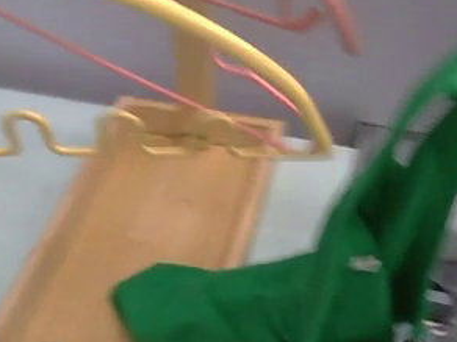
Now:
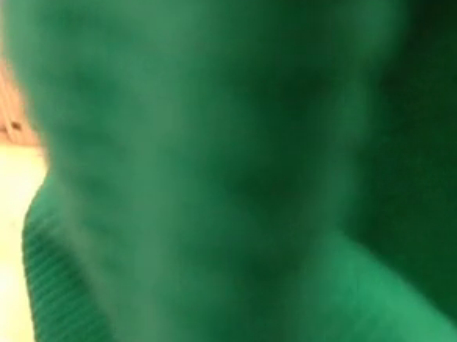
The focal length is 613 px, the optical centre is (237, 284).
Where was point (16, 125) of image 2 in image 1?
[186, 133]
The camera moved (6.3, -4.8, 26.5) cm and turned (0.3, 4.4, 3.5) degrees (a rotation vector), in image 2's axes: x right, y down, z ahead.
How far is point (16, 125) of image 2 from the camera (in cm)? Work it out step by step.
Match in image 1: (186, 133)
Lens distortion: small
Corrected for the turn = (186, 133) rotated by (-0.3, -4.4, -3.5) degrees = (129, 140)
Parallax in x = 129 - 16 = 113 px
Pixels from centre = 129 - 237 = -108 px
Depth = (focal length · move right - pixels from centre · move ahead) / parallax = (613 · 6.3 - (-108) · 26.5) / 113 = (3861.9 - (-2862)) / 113 = 6723.9 / 113 = 59.5 cm
